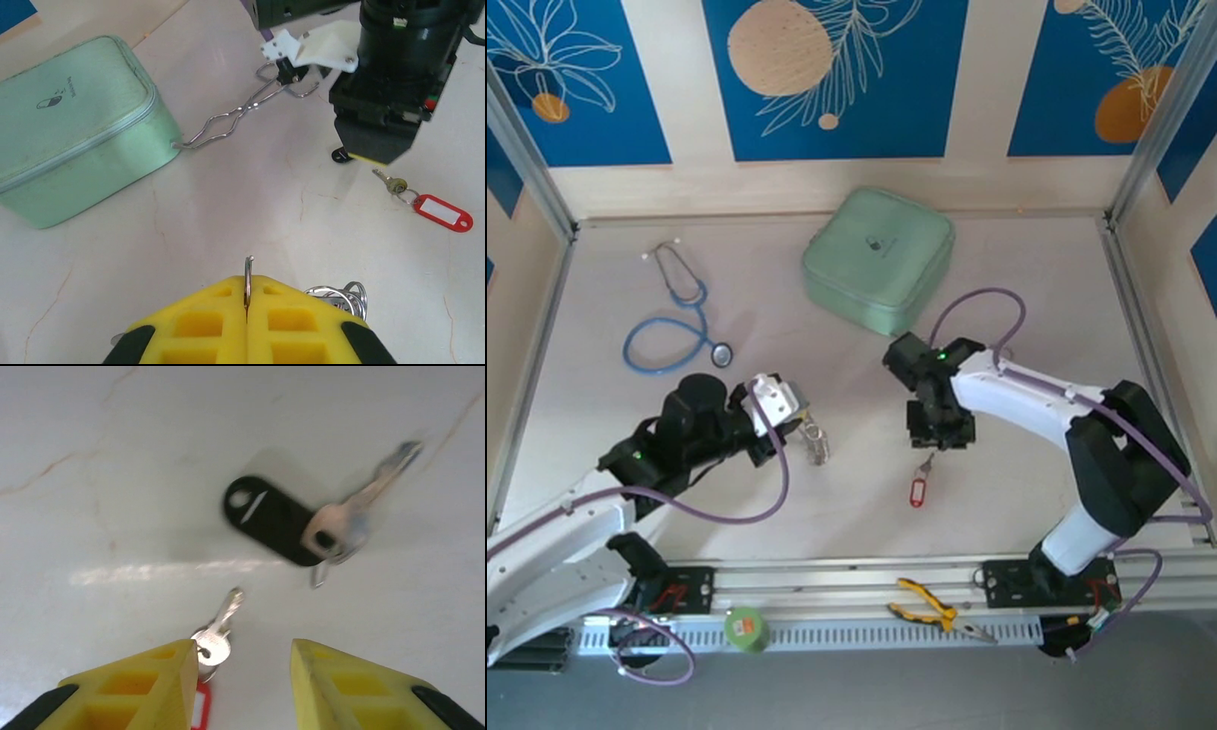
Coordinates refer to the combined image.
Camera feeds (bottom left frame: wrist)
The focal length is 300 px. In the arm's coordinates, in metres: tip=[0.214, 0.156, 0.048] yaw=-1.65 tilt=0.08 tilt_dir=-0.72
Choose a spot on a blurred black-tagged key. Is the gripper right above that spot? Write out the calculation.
Blurred black-tagged key: at (274, 521)
Spot straight below the gripper: (241, 594)
Gap right in the picture ≈ 0.012 m
Gap up in the picture ≈ 0.033 m
Picture right, in the arm's axes = (cos(yaw), sin(yaw)) = (cos(-1.65), sin(-1.65)) = (-0.079, -0.997)
Picture up, in the arm's axes = (-sin(yaw), cos(yaw)) = (0.997, -0.079)
Move = gap right × picture right + gap up × picture up = 0.012 × (-0.079, -0.997) + 0.033 × (0.997, -0.079) = (0.032, -0.015) m
Target = tip + move = (0.214, 0.156) + (0.032, -0.015) = (0.246, 0.141) m
Length of the move = √(0.032² + (-0.015)²) = 0.035 m
Lined up (within 0.02 m)? 0.035 ≥ 0.02, so no
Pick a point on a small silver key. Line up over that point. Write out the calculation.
Small silver key: at (215, 636)
Spot straight below the gripper: (241, 594)
Gap right in the picture ≈ -0.011 m
Gap up in the picture ≈ -0.021 m
Picture right, in the arm's axes = (cos(yaw), sin(yaw)) = (cos(-1.65), sin(-1.65)) = (-0.079, -0.997)
Picture up, in the arm's axes = (-sin(yaw), cos(yaw)) = (0.997, -0.079)
Move = gap right × picture right + gap up × picture up = -0.011 × (-0.079, -0.997) + (-0.021) × (0.997, -0.079) = (-0.020, 0.013) m
Target = tip + move = (0.214, 0.156) + (-0.020, 0.013) = (0.194, 0.169) m
Length of the move = √((-0.020)² + 0.013²) = 0.024 m
Lined up already (within 0.02 m)? 0.024 ≥ 0.02, so no
